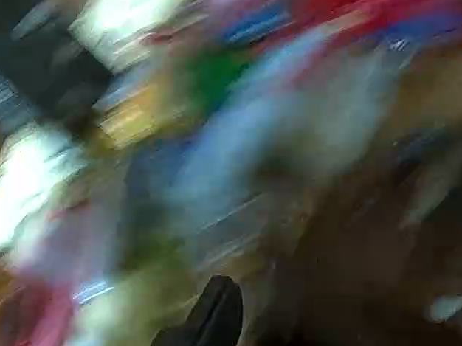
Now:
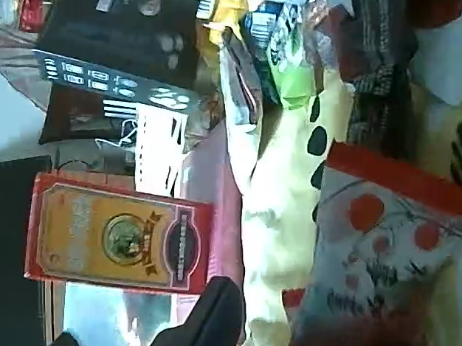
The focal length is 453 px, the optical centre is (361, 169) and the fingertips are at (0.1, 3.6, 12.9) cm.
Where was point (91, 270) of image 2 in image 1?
out of view
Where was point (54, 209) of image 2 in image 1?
out of view
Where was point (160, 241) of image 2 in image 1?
out of view
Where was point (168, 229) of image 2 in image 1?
[2, 301]
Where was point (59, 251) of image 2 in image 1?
out of view
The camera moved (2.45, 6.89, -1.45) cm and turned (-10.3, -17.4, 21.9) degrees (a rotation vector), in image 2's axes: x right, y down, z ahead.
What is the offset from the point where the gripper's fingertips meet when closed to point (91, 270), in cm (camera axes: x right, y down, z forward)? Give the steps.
Same point in image 1: out of view, so can't triangulate
Depth ≈ 27.9 cm
Right of the camera ≈ -19.4 cm
Down from the camera ≈ 7.3 cm
From the fingertips = (right, down, depth) − fingertips = (-19.4, 7.3, 27.9) − (0.1, 3.6, 12.9) = (-19.5, 3.7, 15.0) cm
If I closed now, would that point be between the fingertips? no
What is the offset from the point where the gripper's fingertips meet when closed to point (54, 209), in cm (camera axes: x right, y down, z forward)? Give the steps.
Same point in image 1: out of view, so can't triangulate
Depth ≈ 26.8 cm
Right of the camera ≈ -21.9 cm
Down from the camera ≈ 2.9 cm
From the fingertips = (right, down, depth) − fingertips = (-21.9, 2.9, 26.8) − (0.1, 3.6, 12.9) = (-22.0, -0.7, 13.9) cm
If I closed now, would that point be between the fingertips? no
